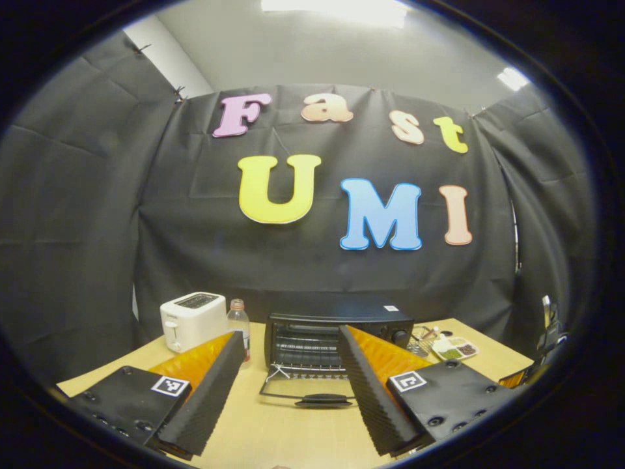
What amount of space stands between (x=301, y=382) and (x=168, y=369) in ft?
1.625

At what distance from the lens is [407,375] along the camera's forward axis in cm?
6.5

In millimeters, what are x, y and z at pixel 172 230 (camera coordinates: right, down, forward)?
(-624, -25, 779)

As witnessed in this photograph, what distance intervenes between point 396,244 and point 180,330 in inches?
33.60

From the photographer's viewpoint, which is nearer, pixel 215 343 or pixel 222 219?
pixel 215 343

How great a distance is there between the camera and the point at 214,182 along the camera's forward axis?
32.65 inches

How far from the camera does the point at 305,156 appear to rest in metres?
0.859

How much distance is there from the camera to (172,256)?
774 millimetres

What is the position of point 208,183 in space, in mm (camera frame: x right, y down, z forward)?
(-460, -267, 827)

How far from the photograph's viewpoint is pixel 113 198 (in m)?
0.556

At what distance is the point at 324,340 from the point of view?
601 mm

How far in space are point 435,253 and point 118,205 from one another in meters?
1.419

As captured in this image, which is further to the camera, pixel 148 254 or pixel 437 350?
pixel 148 254

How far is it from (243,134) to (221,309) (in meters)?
0.900

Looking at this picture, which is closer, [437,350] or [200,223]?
[437,350]

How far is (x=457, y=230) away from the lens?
85.3 centimetres

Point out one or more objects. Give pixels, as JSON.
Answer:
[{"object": "clear bottle", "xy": [239, 326]}]

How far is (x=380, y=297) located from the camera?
25.60 inches
